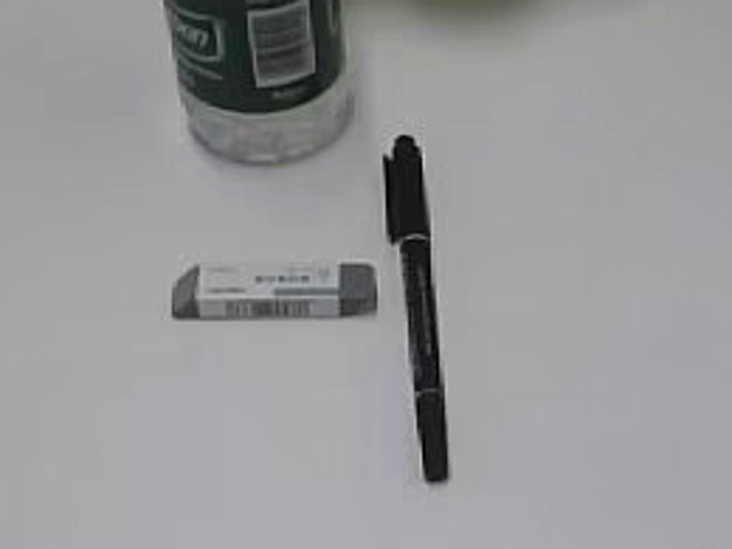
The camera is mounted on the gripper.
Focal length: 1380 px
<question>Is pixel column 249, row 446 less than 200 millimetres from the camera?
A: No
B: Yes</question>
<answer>A</answer>
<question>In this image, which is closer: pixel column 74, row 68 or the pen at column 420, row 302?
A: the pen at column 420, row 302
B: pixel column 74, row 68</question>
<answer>A</answer>
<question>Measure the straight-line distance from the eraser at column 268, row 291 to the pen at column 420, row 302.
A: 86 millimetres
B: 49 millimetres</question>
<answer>B</answer>
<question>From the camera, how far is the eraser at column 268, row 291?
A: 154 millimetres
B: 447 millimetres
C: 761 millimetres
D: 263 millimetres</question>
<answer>B</answer>
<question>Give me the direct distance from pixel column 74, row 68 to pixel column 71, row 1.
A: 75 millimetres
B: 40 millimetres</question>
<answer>B</answer>
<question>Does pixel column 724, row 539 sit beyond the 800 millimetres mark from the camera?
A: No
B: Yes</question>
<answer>A</answer>
